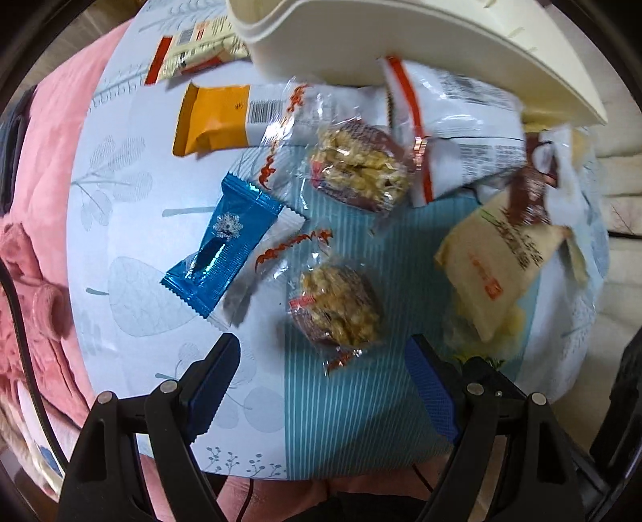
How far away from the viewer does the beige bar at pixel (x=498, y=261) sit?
11.3 centimetres
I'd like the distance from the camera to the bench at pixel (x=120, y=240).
13.4 centimetres
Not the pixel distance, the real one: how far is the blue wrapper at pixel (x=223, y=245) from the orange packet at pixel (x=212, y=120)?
7.6 centimetres
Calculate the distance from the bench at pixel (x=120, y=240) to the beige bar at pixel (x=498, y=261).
24.6 centimetres
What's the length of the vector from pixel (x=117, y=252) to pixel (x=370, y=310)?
17.9 centimetres
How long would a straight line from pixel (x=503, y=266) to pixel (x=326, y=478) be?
23.2 centimetres
